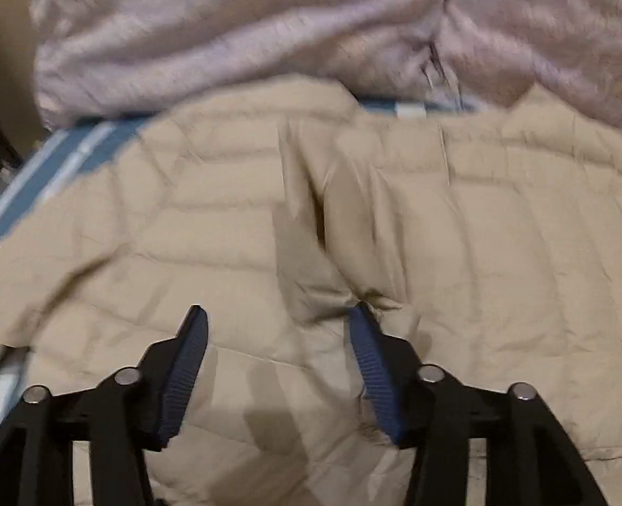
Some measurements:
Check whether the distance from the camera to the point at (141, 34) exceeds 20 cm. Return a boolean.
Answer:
True
